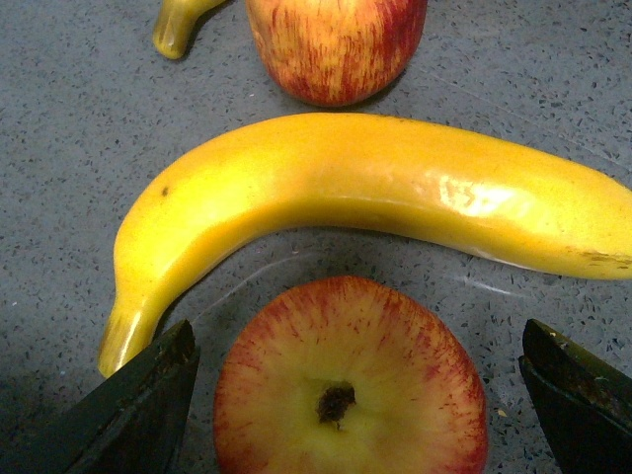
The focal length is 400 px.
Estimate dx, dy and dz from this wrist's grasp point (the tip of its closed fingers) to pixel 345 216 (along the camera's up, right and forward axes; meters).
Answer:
(0.030, 0.001, 0.033)

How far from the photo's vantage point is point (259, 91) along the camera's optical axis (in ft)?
0.625

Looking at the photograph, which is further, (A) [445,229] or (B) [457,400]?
(A) [445,229]

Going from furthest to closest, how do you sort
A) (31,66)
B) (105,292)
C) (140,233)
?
1. (31,66)
2. (105,292)
3. (140,233)

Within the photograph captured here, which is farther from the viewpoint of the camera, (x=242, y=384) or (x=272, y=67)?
(x=272, y=67)

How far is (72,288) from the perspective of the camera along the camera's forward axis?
0.170m

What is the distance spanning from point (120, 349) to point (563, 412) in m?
0.134

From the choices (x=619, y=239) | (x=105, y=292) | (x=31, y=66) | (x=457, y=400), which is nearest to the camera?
(x=457, y=400)

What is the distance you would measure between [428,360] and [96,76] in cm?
22.2

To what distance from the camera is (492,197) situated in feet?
0.391

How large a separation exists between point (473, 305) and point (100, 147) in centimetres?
18.6

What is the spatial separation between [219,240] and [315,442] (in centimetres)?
7.8

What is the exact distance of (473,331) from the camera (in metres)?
0.142

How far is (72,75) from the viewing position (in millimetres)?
214

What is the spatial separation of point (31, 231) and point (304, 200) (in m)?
0.140

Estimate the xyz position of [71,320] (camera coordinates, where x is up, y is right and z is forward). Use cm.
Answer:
(-3.3, -10.3, 16.5)

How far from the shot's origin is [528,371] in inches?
3.76

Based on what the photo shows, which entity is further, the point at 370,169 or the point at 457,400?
the point at 370,169

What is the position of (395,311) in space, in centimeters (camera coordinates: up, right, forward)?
(-1.6, 1.9, 9.3)

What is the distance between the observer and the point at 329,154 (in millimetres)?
128

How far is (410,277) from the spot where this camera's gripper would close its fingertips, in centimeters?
5.7

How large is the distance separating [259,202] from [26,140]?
0.503 feet

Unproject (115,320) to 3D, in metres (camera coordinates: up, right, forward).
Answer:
(-0.028, -0.072, 0.141)

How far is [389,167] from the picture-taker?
124mm

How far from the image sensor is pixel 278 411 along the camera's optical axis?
87 mm

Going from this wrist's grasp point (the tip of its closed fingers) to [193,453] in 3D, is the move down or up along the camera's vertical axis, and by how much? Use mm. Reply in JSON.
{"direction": "down", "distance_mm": 55}

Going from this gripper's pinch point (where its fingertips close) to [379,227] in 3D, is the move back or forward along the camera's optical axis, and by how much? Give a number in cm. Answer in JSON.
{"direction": "forward", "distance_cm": 3.6}
